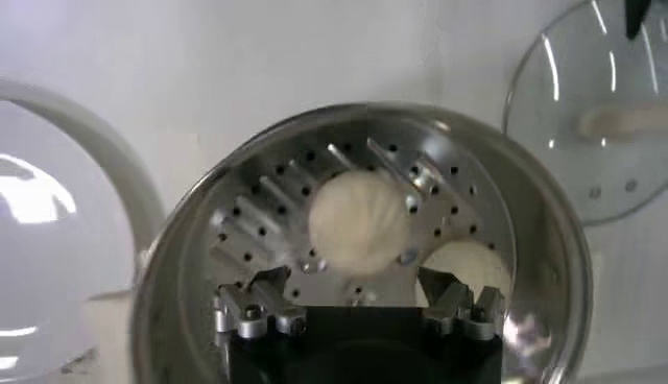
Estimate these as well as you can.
camera-to-spot at pixel column 616, row 47 distance: 41.7 centimetres
the spot at pixel column 103, row 338 depth: 20.9 centimetres
range to the spot at pixel column 302, row 239: 27.0 centimetres
